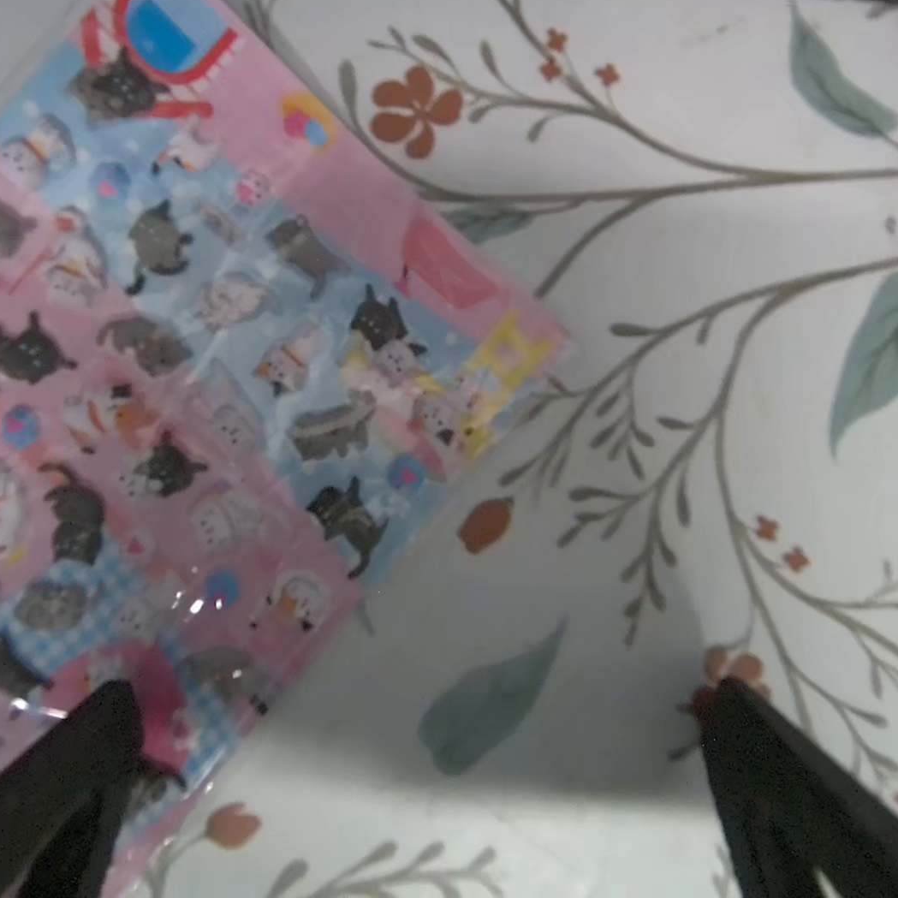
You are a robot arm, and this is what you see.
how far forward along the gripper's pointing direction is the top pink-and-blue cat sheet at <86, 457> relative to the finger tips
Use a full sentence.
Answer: Counting only the direction the gripper points, the top pink-and-blue cat sheet at <86, 457> is ahead of the jaw tips by 2.1 centimetres.
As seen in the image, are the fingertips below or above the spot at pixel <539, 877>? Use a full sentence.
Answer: In the image, the fingertips are above the spot at pixel <539, 877>.
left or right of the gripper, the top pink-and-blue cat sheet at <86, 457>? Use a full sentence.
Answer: In the photo, the top pink-and-blue cat sheet at <86, 457> is found to the left of the gripper.
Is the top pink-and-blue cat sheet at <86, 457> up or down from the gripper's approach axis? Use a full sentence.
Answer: For pointing at the top pink-and-blue cat sheet at <86, 457>, the required vertical shift in the gripper's frame is up.
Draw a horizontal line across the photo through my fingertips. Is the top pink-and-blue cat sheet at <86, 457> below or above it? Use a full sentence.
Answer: The top pink-and-blue cat sheet at <86, 457> appears above the fingertips in the photo.
